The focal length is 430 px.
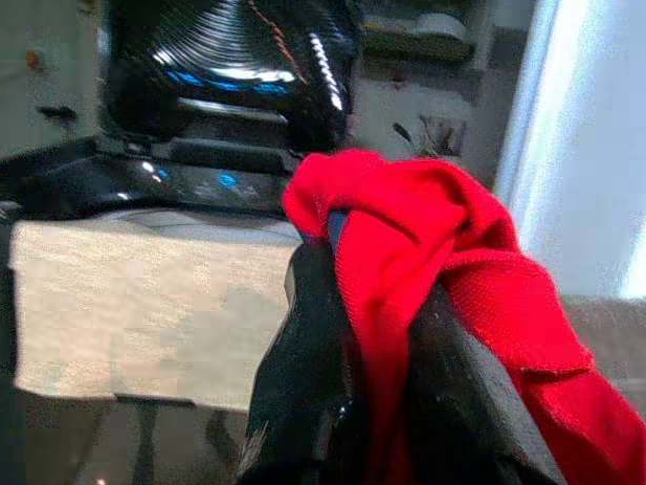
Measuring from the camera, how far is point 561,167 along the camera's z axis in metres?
0.357

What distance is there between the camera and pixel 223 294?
1.470 feet

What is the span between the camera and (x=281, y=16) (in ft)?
2.293

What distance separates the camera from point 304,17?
0.700 metres

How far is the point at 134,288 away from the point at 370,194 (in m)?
0.433

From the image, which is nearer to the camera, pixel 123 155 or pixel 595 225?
pixel 595 225

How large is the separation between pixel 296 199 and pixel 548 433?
0.068 m

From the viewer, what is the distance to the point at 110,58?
70.4 cm

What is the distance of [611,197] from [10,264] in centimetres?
57.4

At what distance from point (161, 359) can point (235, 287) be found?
0.115 m

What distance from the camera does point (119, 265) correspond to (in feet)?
1.471

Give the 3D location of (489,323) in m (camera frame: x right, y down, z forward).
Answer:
(0.030, 0.015, 0.075)

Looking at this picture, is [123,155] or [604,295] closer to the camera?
[604,295]

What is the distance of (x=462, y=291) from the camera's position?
0.078 metres

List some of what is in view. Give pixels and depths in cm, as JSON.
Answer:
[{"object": "red garment", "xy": [432, 245], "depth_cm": 7.5}]

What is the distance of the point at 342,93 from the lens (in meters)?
0.732

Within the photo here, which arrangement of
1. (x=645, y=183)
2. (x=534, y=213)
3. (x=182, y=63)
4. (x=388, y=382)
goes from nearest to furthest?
(x=388, y=382)
(x=645, y=183)
(x=534, y=213)
(x=182, y=63)

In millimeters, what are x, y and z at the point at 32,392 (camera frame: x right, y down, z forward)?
(-340, 175, 490)
